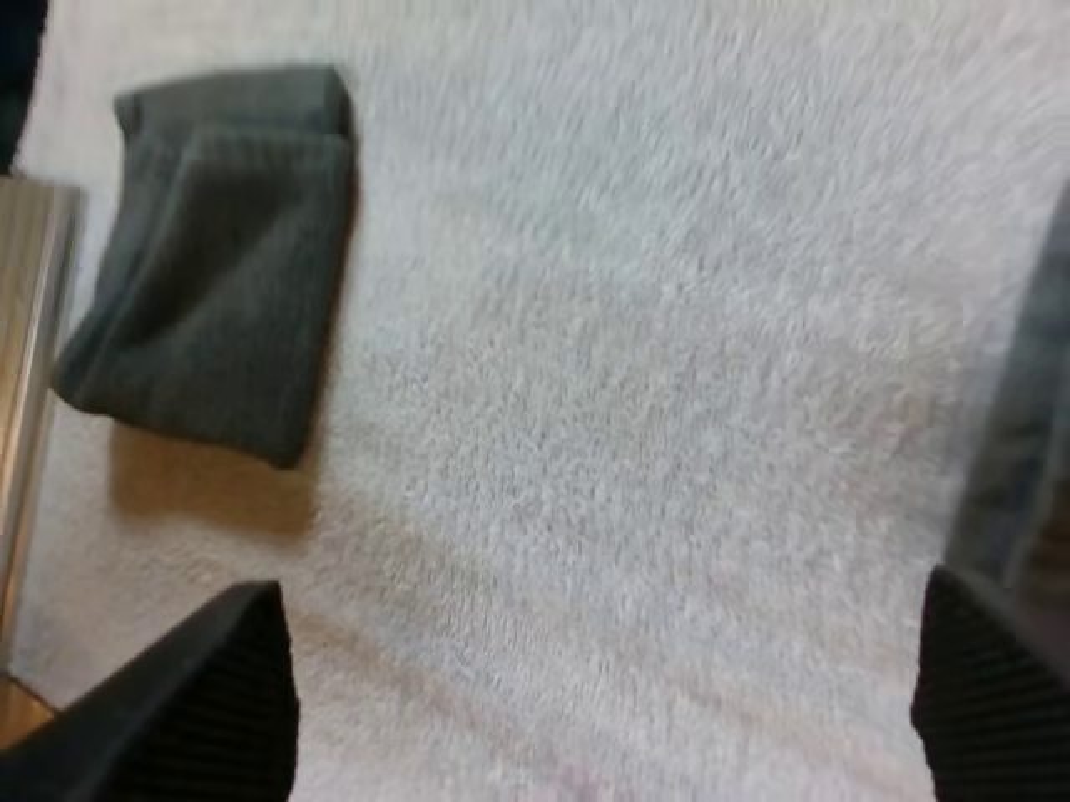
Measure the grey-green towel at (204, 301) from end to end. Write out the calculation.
True span ≈ 16.2 cm
Edge pixels: (174, 435), (257, 71)
Span in the image = √((257 - 174)² + (435 - 71)²) = 373 px
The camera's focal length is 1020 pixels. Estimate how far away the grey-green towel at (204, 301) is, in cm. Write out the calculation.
Depth = focal length × true span / span in the image = 1020 × 16.2 / 373 = 44.3 cm
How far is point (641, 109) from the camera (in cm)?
33.5
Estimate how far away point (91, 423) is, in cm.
53.4
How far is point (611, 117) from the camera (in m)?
0.342
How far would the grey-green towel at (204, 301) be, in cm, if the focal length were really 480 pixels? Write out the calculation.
Depth = focal length × true span / span in the image = 480 × 16.2 / 373 = 20.8 cm
